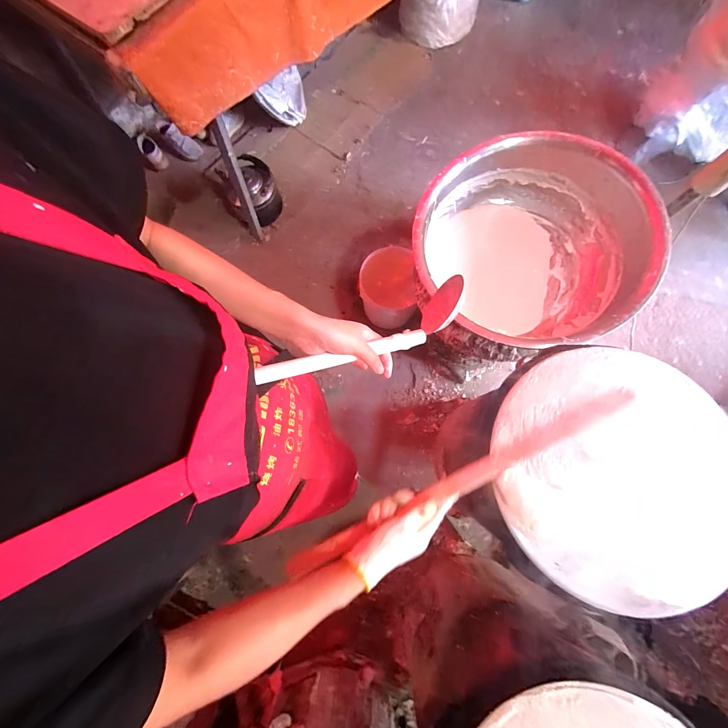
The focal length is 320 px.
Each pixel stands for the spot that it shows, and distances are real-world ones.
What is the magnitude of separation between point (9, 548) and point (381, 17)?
8.101 feet

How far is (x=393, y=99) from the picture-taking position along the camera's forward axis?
1.667 meters

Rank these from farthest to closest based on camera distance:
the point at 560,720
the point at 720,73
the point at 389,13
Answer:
the point at 389,13
the point at 720,73
the point at 560,720

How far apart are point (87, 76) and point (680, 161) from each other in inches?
99.62

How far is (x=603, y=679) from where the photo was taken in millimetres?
430

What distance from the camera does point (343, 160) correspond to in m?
1.584

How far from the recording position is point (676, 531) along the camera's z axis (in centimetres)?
46.7

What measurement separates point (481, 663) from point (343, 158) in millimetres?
1905

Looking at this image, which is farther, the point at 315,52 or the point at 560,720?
the point at 315,52

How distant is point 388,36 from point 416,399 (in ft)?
6.419

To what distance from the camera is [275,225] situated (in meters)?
1.543

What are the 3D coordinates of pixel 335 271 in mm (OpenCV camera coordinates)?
(-131, -424, 1460)

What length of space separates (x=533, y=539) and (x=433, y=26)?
2.357 meters

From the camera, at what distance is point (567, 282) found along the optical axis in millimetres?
857

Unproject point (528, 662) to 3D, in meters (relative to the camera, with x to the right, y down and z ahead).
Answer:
(0.247, 0.449, 0.477)

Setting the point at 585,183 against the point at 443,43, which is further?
the point at 443,43

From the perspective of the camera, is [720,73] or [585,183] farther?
[720,73]

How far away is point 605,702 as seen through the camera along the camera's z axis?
0.411 metres

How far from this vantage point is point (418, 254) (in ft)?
2.448

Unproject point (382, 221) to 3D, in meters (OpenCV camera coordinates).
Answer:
(0.090, -0.683, 1.521)

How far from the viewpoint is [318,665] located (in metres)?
0.856

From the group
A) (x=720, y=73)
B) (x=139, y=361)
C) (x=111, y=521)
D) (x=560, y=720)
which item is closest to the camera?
(x=111, y=521)

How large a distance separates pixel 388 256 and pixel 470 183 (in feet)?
1.452
